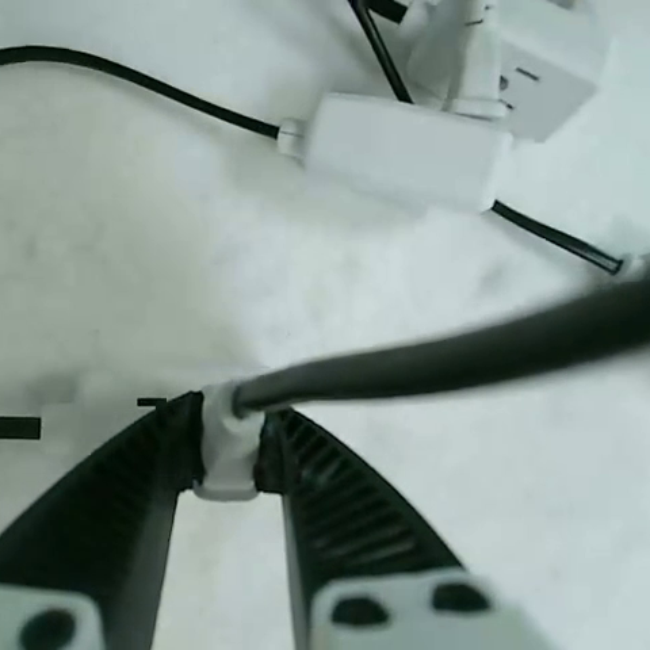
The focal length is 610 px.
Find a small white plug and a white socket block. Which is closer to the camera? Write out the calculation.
Small white plug: pixel (226, 462), depth ≈ 12.4 cm
White socket block: pixel (398, 150), depth ≈ 14.9 cm
Depths: 12.4 < 14.9
Closer to the camera: small white plug
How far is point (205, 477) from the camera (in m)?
0.128
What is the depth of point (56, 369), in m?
0.165
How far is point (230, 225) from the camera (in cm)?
17.6
